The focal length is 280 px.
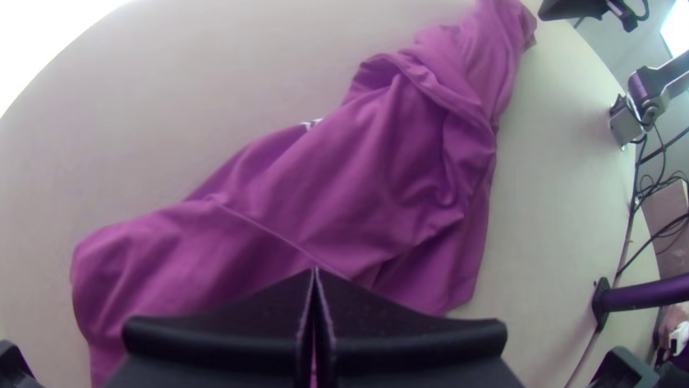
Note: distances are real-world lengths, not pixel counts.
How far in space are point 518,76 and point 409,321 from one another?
373mm

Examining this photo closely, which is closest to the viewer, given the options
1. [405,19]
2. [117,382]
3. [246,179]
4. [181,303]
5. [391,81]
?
[117,382]

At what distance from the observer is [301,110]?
0.742ft

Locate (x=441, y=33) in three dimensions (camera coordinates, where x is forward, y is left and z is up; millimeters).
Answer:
(227, -96, 151)

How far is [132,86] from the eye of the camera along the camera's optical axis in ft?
0.701

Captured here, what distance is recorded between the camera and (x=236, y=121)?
0.705 feet

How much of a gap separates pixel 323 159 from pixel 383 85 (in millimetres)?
94

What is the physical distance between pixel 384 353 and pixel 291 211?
0.131m

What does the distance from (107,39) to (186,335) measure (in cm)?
41.6

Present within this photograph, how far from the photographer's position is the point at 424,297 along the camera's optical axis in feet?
0.579

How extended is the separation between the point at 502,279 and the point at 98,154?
0.375 meters

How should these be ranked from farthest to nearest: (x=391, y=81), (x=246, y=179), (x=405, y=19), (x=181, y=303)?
(x=405, y=19) → (x=391, y=81) → (x=246, y=179) → (x=181, y=303)

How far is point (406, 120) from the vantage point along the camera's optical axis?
7.43 inches

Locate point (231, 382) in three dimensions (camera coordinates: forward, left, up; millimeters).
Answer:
(33, 16, -29)

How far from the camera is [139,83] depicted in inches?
8.49

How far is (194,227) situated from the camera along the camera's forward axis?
0.518 ft

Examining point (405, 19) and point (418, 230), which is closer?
point (418, 230)

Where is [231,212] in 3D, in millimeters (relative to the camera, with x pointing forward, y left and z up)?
(157, 66, -11)

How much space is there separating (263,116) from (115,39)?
0.262 meters

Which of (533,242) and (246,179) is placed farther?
(533,242)

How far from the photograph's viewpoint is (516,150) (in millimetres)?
251

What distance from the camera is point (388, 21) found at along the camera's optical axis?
0.286 metres

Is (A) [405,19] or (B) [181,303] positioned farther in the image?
(A) [405,19]
